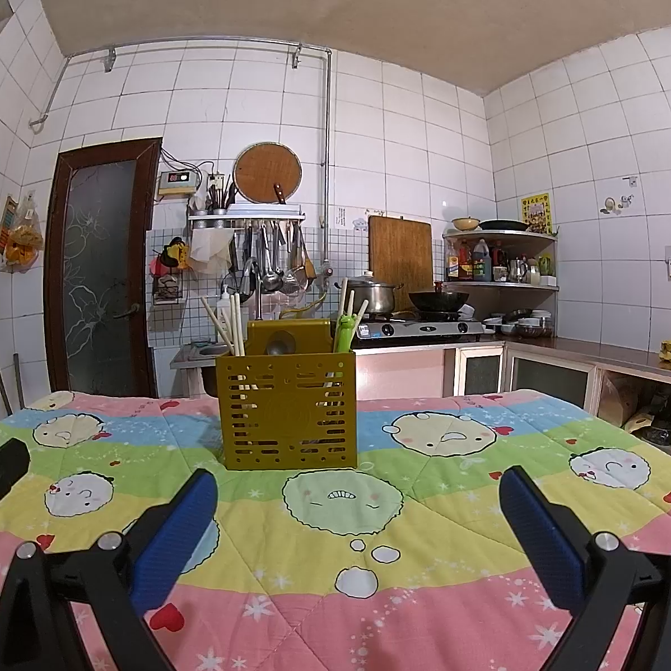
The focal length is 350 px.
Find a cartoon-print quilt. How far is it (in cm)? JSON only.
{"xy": [381, 592], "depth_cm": 18.9}
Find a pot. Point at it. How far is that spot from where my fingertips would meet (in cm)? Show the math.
Where the fingertips would meet: pixel (359, 462), depth: about 12.9 cm
Pot: pixel (366, 287), depth: about 151.5 cm
Forward = object depth - fingertip depth = 151.5 - 12.9 = 138.6 cm
Right of the fingertips: about 4.0 cm
Down from the fingertips: about -39.6 cm
Total distance = sqrt(forward^2 + right^2 + down^2) = sqrt(138.6^2 + 4.0^2 + (-39.6)^2) = 144.2 cm
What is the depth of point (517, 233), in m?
1.803
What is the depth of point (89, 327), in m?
1.379
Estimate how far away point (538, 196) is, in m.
1.878
